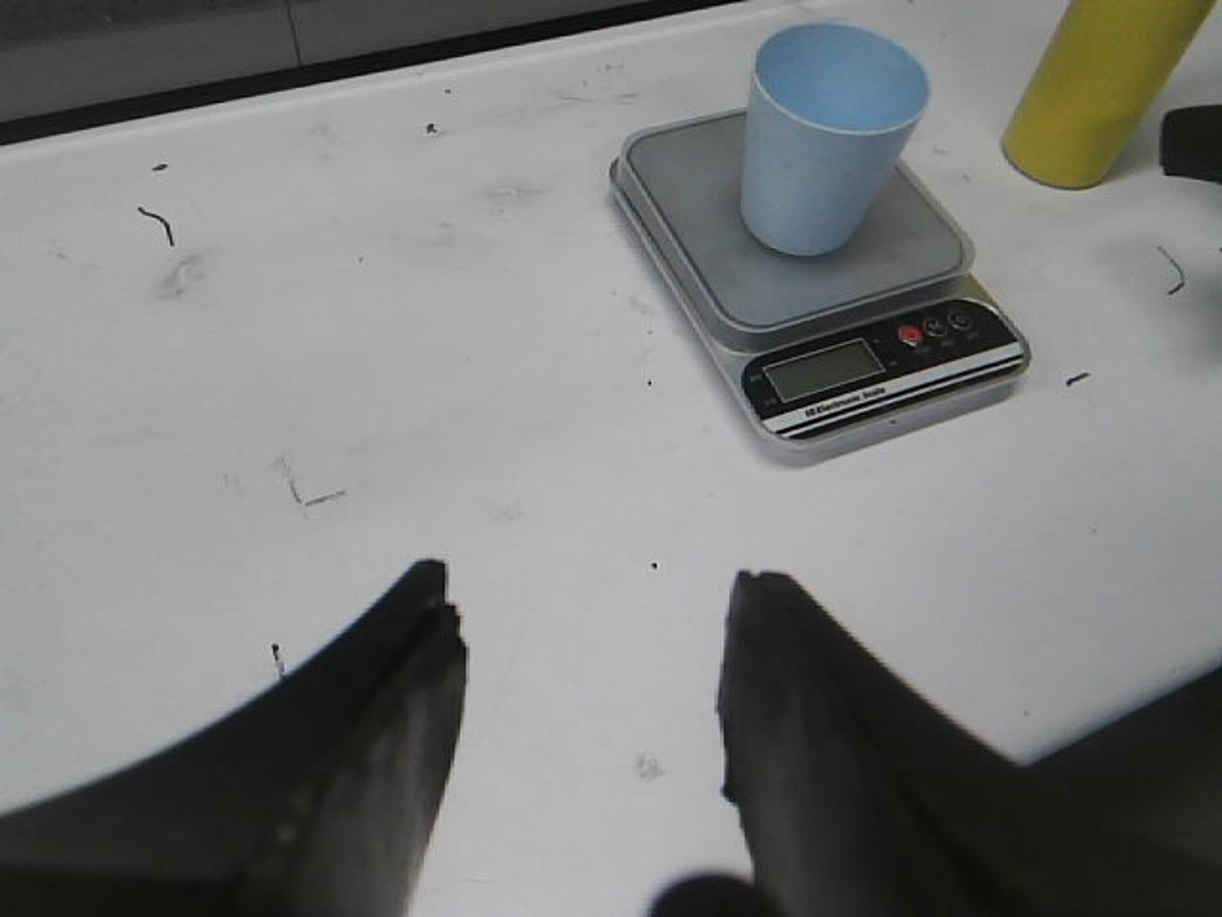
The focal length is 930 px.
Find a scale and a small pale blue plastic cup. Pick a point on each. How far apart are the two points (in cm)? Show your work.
Scale: at (860, 344), depth ≈ 44.1 cm
Small pale blue plastic cup: at (837, 90), depth ≈ 43.2 cm
Gap across the image ≈ 11.7 cm
Depth gap = 44.1 − 43.2 = 0.9 cm
Total distance = √(gap across the image² + depth gap²) = √(11.7² + 0.9²) = 11.7 cm
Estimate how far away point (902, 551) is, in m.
0.403
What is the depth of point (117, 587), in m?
0.370
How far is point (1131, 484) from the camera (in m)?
0.432
